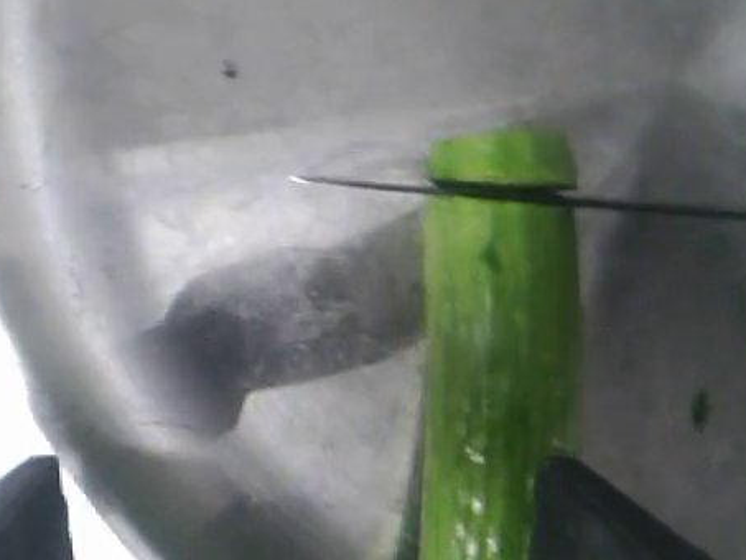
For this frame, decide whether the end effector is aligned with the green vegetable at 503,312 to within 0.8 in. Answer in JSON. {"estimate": false}
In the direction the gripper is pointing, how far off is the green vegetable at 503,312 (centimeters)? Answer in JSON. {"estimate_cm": 1.1}
